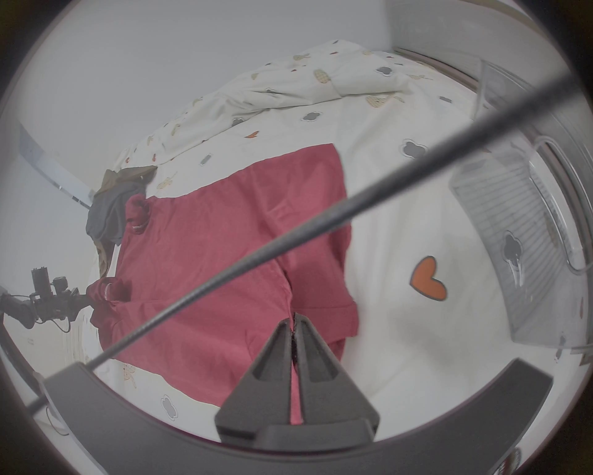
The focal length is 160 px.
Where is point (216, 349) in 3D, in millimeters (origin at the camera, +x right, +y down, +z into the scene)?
(-90, 125, 146)

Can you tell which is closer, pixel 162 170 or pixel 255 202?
pixel 255 202

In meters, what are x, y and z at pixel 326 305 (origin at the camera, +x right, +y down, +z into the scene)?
(0.026, 0.058, 0.131)

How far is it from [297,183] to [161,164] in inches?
28.19

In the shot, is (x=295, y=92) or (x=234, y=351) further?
(x=295, y=92)

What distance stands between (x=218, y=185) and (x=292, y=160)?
0.15 meters

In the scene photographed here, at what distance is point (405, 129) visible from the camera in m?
0.20

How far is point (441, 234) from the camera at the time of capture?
131 millimetres

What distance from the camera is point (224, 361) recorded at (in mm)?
138

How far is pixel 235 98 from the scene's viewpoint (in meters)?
0.34

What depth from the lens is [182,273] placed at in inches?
8.35

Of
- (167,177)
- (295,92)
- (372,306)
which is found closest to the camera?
(372,306)

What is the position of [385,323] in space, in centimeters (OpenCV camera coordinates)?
(7.8, 7.4, 11.9)

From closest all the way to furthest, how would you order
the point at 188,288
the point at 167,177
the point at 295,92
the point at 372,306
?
the point at 372,306, the point at 188,288, the point at 295,92, the point at 167,177

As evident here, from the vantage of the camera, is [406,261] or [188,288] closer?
[406,261]

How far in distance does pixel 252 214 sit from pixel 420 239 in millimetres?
203

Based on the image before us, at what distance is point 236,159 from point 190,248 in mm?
197

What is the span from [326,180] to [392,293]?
142 millimetres

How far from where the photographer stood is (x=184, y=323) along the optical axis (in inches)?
6.74

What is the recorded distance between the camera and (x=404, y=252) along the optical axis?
0.453 ft

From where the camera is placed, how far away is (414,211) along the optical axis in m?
0.15

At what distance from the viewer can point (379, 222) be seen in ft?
0.52

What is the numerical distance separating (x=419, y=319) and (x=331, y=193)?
0.509 feet
